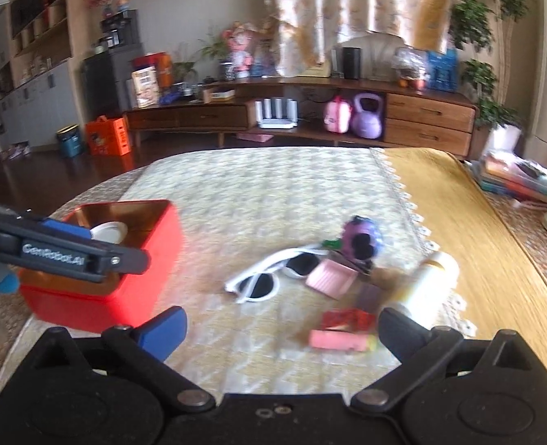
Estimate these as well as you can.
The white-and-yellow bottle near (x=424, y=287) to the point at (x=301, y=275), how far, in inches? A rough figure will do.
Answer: about 5in
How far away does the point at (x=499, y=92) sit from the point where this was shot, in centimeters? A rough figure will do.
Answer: about 125cm
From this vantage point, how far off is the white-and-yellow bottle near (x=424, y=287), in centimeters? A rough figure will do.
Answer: about 25cm
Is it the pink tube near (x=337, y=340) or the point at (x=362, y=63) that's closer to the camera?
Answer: the pink tube near (x=337, y=340)
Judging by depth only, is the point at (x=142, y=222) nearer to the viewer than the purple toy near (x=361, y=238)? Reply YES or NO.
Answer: NO
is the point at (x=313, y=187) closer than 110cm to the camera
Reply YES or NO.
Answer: YES
